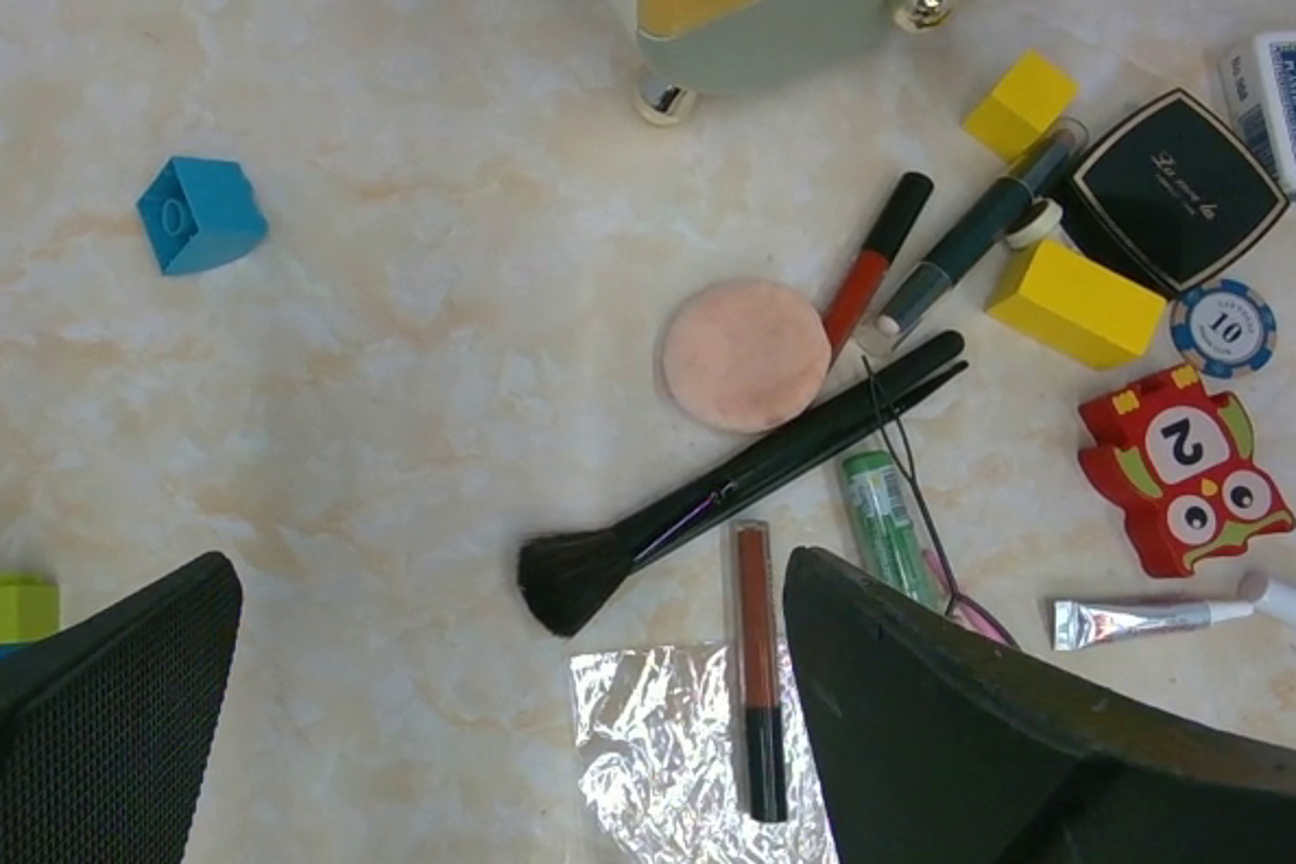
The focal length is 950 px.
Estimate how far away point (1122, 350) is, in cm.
33.9
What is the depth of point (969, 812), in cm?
8.9
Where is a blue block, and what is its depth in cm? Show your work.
Location: (197, 208)
Opposite edges: (177, 158), (222, 265)
Apparent size = √((222 − 177)² + (265 − 158)²) = 116 px
Physical size ≈ 4.1 cm
Depth = focal length × physical size ÷ apparent size = 950 × 4.1 ÷ 116 = 33.6 cm
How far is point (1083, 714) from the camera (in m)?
0.082
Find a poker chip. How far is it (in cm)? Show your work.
Location: (1225, 328)
Opposite edges: (1208, 283), (1238, 374)
Apparent size = √((1238 − 1208)² + (374 − 283)²) = 96 px
Physical size ≈ 3.7 cm
Depth = focal length × physical size ÷ apparent size = 950 × 3.7 ÷ 96 = 36.6 cm
